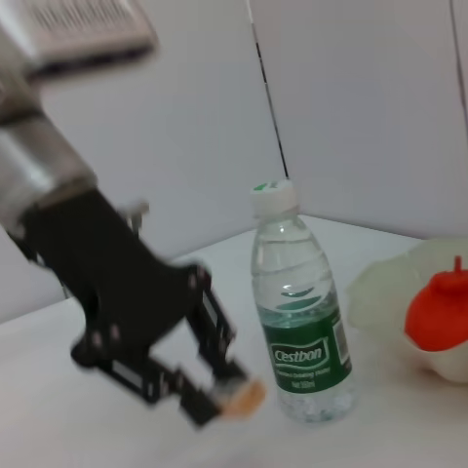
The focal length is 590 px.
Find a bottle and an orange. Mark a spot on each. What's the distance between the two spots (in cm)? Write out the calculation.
Bottle: at (300, 323), depth: about 41.5 cm
Orange: at (454, 302), depth: about 44.8 cm
Gap across the image: about 11.9 cm
Depth gap = 44.8 - 41.5 = 3.3 cm
Straight-line distance = sqrt(gap across the image^2 + depth gap^2) = sqrt(11.9^2 + 3.3^2) = 12.3 cm
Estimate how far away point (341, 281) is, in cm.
70.4
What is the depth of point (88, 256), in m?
0.304
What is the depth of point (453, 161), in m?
0.694
